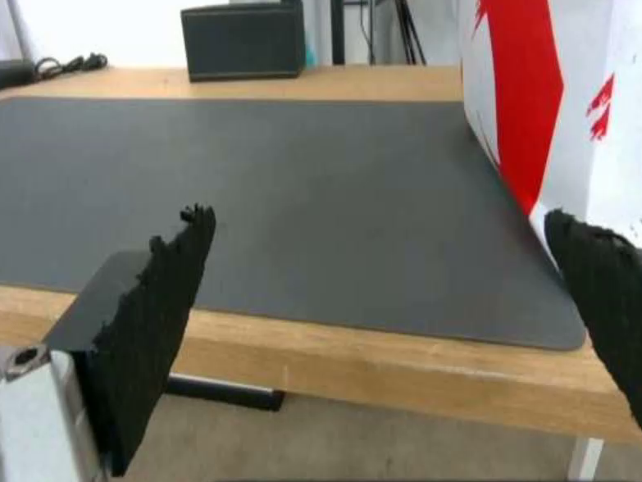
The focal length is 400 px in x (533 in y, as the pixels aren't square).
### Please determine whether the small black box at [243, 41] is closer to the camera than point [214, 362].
No.

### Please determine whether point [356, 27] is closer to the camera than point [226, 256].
No.

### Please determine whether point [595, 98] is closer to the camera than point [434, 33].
Yes.

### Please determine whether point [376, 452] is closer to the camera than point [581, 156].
No.

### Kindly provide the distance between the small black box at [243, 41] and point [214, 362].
58.6 centimetres.

